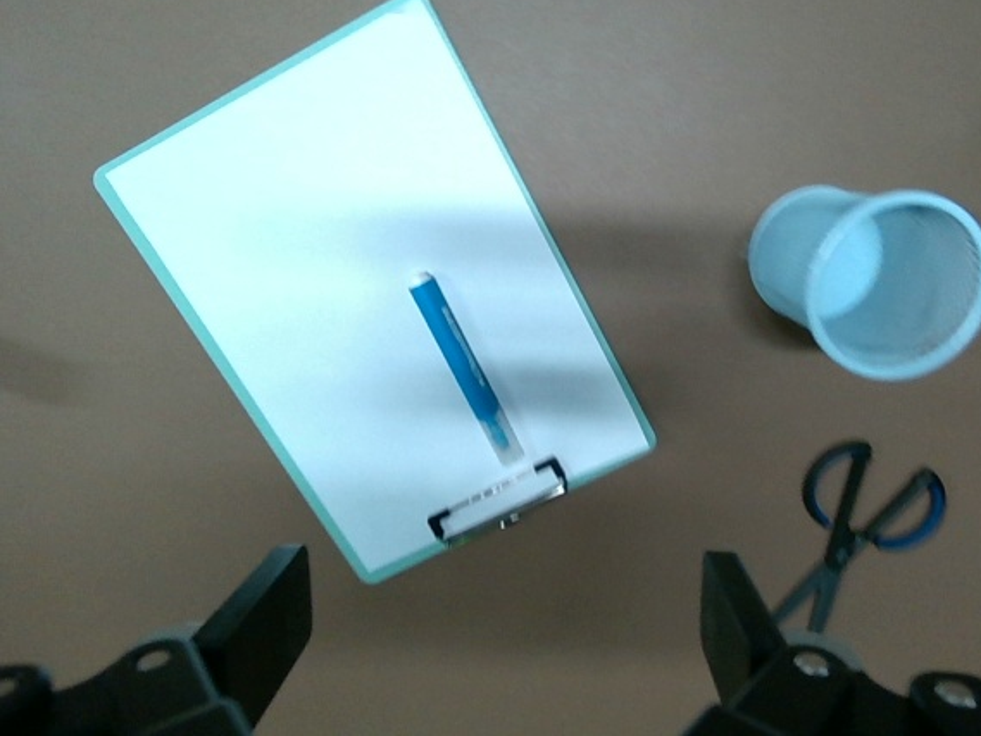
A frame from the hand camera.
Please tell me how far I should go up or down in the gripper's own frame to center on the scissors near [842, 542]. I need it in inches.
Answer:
4.8 inches down
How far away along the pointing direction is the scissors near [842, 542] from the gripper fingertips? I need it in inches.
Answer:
~10.8 inches
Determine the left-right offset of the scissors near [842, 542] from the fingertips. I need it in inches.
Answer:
8.2 inches to the right
